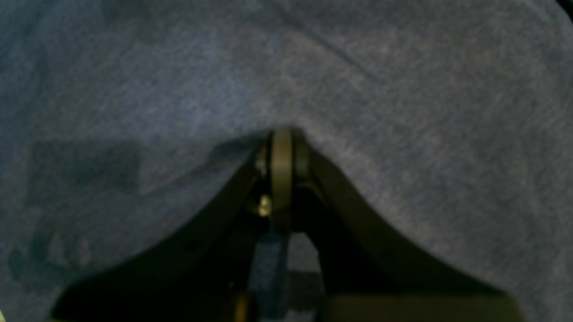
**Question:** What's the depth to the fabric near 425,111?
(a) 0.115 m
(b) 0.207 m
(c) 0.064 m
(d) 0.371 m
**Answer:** a

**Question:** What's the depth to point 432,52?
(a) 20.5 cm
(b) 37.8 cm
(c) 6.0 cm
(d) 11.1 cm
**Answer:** d

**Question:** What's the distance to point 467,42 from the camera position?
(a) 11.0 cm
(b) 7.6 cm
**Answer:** a

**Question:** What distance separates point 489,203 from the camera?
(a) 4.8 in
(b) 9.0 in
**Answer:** a

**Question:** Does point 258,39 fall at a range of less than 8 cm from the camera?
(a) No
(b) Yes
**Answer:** a

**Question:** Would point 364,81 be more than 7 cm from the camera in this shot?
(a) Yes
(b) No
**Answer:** a

